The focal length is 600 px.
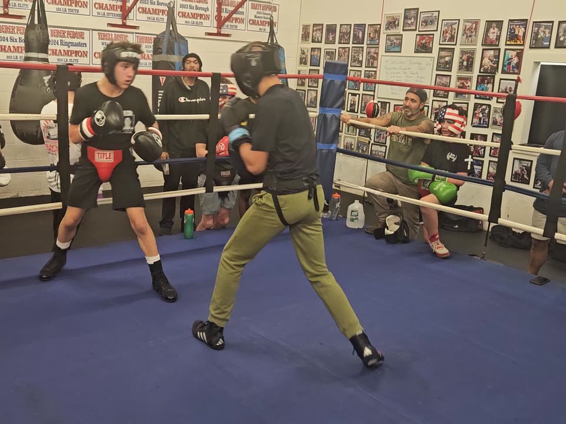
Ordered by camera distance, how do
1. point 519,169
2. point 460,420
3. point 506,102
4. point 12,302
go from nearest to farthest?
point 460,420
point 12,302
point 506,102
point 519,169

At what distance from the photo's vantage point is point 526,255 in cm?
524

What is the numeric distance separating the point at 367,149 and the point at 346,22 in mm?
1555

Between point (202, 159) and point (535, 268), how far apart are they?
2.33 metres

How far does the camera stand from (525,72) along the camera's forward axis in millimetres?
5670

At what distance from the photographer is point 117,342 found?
8.36 feet

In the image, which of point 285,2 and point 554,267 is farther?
point 285,2

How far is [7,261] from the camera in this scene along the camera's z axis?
3.35 m

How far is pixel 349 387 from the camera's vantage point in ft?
7.64

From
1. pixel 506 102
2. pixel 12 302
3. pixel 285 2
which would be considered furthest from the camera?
pixel 285 2

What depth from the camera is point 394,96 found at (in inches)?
271

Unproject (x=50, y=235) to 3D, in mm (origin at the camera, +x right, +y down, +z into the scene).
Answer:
(-1872, 193, 4759)

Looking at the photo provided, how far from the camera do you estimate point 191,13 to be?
269 inches

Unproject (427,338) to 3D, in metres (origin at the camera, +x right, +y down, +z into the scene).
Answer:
(0.67, 0.59, 2.82)

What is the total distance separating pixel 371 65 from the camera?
7.06 m

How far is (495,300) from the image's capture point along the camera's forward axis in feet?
11.1

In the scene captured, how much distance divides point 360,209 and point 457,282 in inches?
48.7

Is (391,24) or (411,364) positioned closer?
(411,364)

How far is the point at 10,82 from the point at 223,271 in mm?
4177

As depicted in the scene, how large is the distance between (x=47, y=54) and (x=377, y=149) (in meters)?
3.82

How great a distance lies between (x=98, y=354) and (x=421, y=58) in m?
5.15

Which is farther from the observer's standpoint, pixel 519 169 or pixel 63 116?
pixel 519 169

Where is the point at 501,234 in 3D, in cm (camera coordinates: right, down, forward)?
(198, 21, 555)
